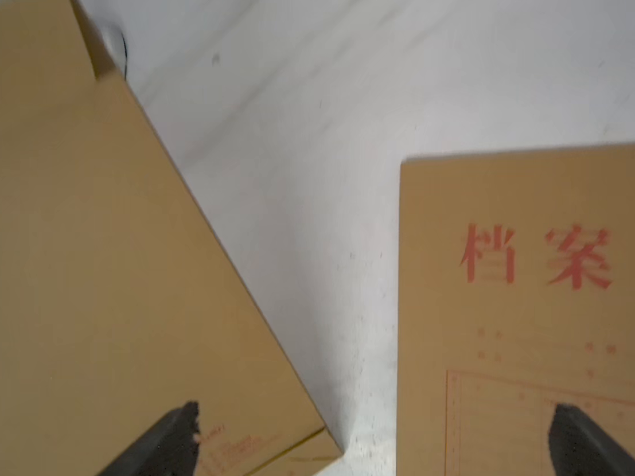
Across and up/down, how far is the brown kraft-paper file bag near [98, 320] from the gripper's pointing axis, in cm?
Left 15.3 cm, down 5.8 cm.
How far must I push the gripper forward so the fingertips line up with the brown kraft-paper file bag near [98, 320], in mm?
100 mm.
